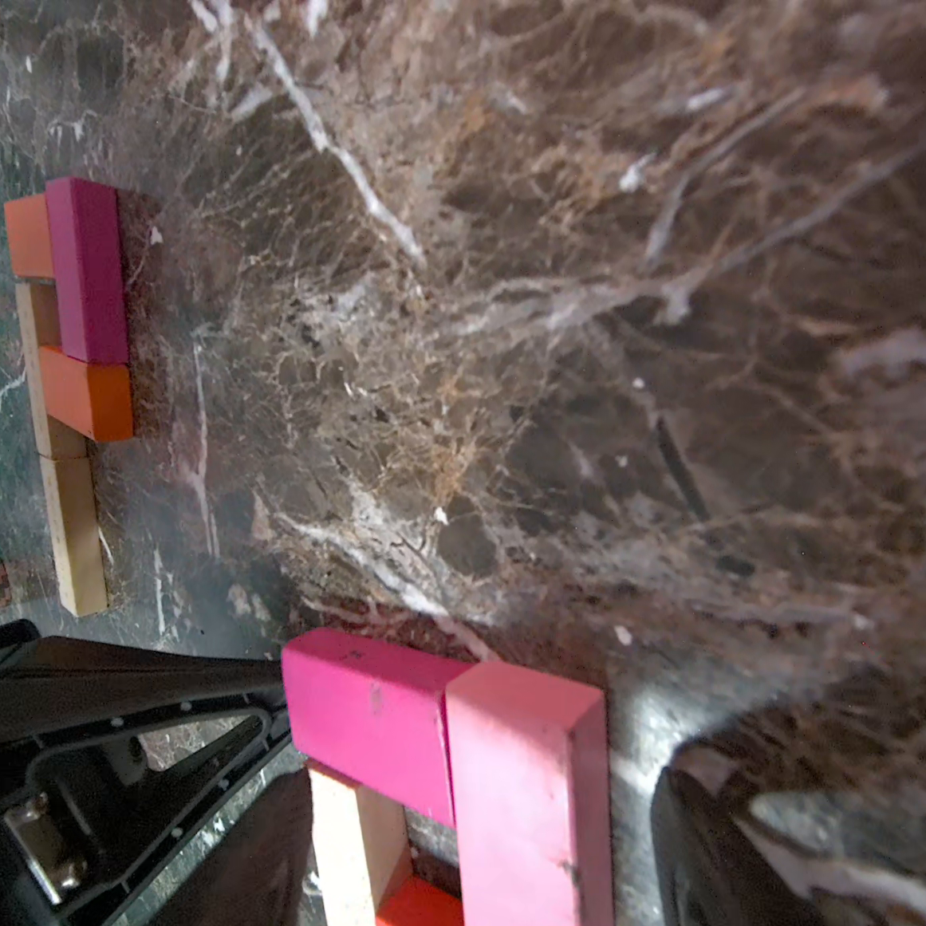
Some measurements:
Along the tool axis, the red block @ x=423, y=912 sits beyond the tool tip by 1.4 cm.
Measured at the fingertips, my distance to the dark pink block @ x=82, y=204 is 22.6 cm.
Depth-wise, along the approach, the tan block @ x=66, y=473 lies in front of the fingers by 17.1 cm.
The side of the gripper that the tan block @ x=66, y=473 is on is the left.
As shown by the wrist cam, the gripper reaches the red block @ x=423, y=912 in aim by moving down.
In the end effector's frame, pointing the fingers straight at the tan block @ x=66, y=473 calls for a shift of 20.0 cm to the left and 2.1 cm down.
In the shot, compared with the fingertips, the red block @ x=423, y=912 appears lower.
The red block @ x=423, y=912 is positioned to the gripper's left.
